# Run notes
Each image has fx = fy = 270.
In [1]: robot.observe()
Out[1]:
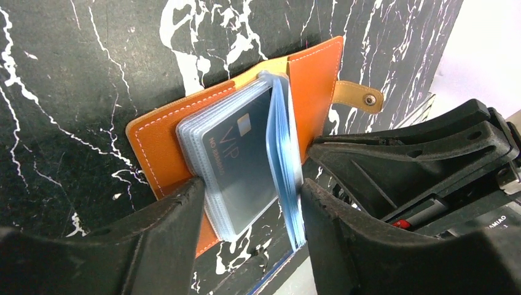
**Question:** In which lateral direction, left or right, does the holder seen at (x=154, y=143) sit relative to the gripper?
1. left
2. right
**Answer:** 1

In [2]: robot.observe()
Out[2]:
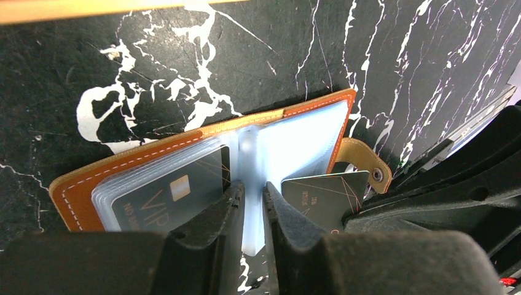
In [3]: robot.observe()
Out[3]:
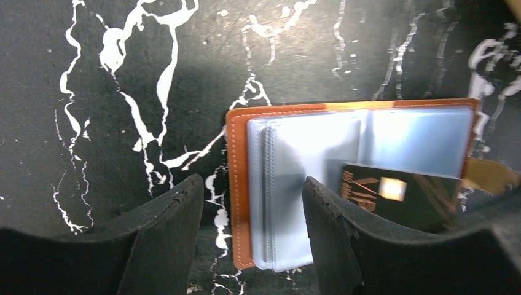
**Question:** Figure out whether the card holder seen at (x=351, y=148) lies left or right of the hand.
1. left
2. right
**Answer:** 2

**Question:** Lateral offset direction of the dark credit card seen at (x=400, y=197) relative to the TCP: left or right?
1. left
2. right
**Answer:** 2

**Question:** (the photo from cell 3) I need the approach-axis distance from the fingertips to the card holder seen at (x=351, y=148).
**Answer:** 0.016 metres

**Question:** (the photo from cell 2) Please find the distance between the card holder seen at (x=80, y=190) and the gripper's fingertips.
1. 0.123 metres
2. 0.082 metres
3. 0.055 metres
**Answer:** 2

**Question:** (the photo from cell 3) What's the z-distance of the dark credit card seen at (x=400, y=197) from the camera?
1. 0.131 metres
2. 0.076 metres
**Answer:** 1

